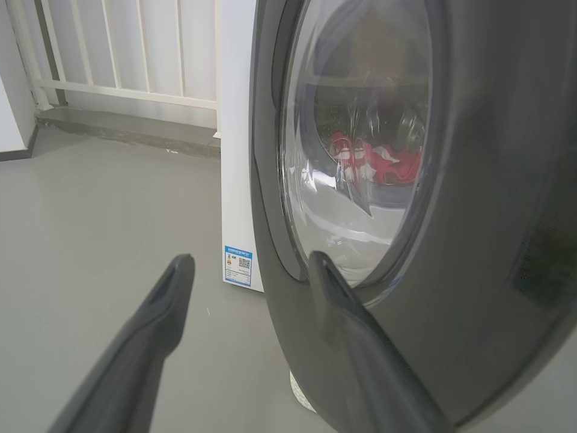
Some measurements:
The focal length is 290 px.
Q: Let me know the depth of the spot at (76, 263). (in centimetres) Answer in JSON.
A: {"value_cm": 76.6}
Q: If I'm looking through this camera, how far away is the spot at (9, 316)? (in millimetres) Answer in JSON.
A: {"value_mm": 593}
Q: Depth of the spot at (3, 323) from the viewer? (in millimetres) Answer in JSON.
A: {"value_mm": 575}
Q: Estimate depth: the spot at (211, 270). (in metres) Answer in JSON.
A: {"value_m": 0.802}
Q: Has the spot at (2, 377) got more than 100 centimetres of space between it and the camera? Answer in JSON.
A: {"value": false}
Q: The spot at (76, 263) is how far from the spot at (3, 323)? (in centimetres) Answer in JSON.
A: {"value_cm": 22.4}
